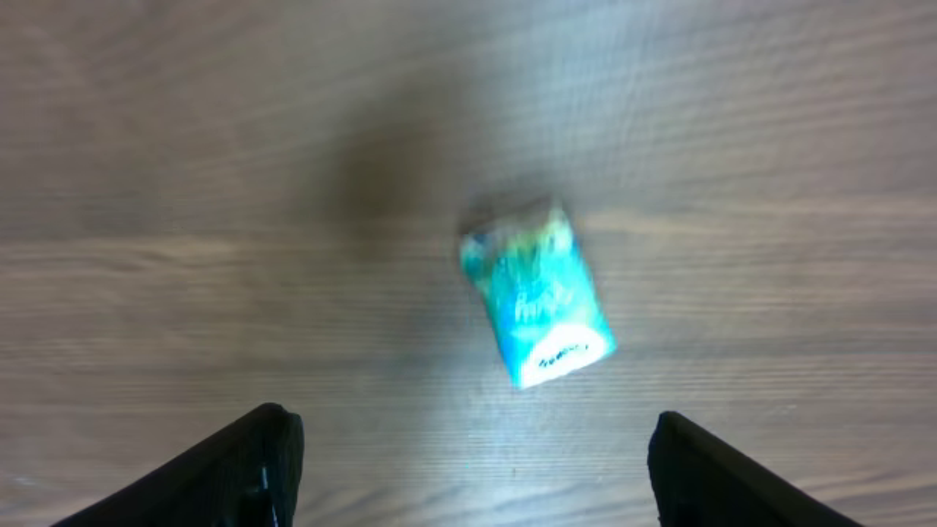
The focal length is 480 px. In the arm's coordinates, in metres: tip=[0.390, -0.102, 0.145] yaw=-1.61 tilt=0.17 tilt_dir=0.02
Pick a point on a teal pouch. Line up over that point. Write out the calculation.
Teal pouch: pixel (524, 268)
Spot straight below the gripper: (470, 257)
Gap right in the image: about 0.024 m
Gap up in the image: about 0.000 m
Image right, in the arm's axes = (cos(yaw), sin(yaw)) = (cos(-1.61), sin(-1.61)) = (-0.039, -0.999)
Image up, in the arm's axes = (-sin(yaw), cos(yaw)) = (0.999, -0.039)
Move = gap right * image right + gap up * image up = 0.024 * (-0.039, -0.999) + 0.000 * (0.999, -0.039) = (-0.001, -0.024) m
Goal = tip + move = (0.390, -0.102) + (-0.001, -0.024) = (0.389, -0.126) m
Distance to move = sqrt((-0.001)^2 + (-0.024)^2) = 0.024 m
Lined up already (within 0.02 m)? 0.024 >= 0.02, so no
